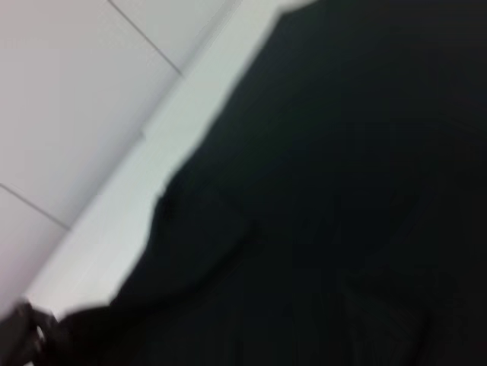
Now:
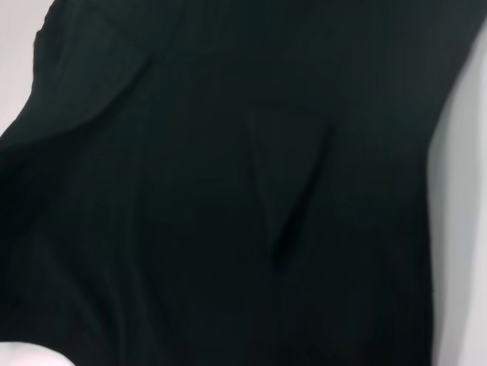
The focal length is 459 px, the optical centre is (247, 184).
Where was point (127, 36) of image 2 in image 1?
[237, 211]
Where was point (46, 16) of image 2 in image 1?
[167, 184]
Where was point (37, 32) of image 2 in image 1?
[158, 197]
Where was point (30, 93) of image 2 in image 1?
[146, 250]
